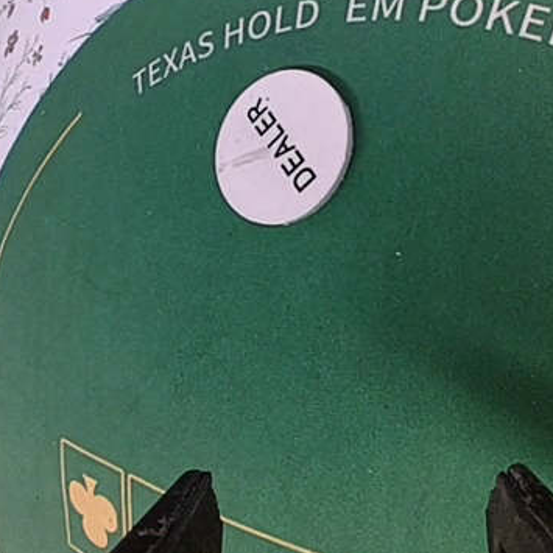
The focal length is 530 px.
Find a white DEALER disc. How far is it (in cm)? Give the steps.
Pixel: (284, 142)
Edge pixels: (283, 70), (283, 225)
Size in pixels = 225 - 70 = 155 px
Physical size ≈ 4.7 cm
Distance from the camera = focal length * physical size / size in pixels = 530 * 4.7 / 155 = 16.1 cm
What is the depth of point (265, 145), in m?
0.16
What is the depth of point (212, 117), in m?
0.17
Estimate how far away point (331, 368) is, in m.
0.14
